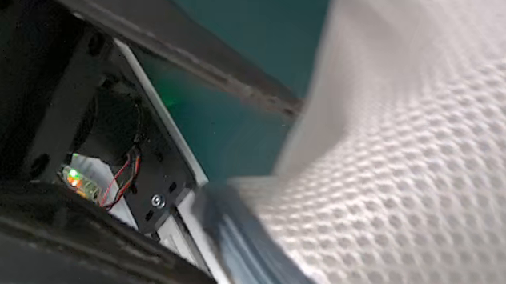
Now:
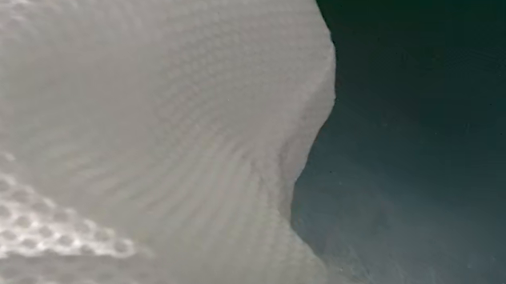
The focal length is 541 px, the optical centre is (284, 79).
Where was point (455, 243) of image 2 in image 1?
out of view
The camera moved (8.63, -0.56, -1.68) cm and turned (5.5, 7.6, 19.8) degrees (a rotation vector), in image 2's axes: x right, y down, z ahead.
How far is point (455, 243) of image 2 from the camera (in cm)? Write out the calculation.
Match in image 1: out of view, so can't triangulate
Depth by eye ≈ 32.7 cm
